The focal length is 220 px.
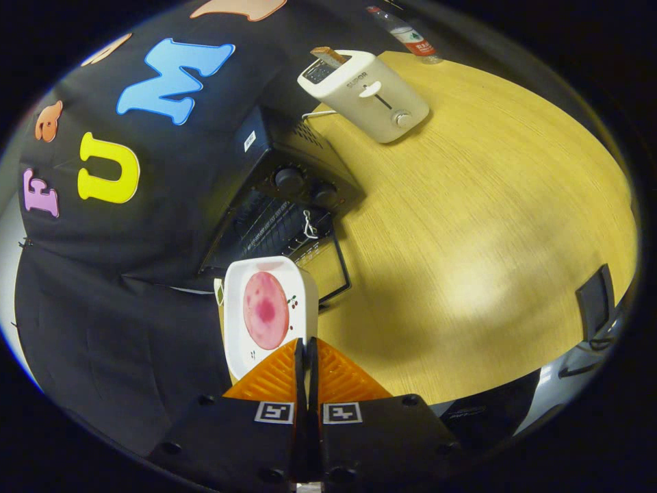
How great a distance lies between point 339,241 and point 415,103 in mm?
303

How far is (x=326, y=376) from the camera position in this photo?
0.09 metres

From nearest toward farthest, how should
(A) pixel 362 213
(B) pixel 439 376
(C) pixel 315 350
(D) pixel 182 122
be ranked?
1. (C) pixel 315 350
2. (B) pixel 439 376
3. (A) pixel 362 213
4. (D) pixel 182 122

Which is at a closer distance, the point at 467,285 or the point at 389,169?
the point at 467,285

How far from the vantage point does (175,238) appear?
2.463ft

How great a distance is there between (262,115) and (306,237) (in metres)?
0.26

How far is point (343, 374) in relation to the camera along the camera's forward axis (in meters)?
0.10

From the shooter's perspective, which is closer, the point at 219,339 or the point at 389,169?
the point at 389,169

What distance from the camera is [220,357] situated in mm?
665

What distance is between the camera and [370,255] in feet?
1.07

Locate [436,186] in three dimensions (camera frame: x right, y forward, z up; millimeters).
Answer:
(154, 275, 97)

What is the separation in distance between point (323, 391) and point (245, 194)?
0.27 meters

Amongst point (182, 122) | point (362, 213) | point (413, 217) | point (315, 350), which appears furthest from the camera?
point (182, 122)

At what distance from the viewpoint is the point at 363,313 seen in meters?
0.29

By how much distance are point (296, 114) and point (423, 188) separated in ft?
1.76

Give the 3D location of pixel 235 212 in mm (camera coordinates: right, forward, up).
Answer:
(-132, 290, 56)

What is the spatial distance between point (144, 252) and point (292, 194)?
0.89 m

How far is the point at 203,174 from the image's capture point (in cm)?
62.2

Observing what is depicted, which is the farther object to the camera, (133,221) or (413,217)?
(133,221)

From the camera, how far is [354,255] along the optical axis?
34.7 cm

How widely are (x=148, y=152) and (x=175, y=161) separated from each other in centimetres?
11.9

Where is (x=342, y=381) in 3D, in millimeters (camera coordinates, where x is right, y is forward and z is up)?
(8, 88, -76)

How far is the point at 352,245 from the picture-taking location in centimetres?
35.6
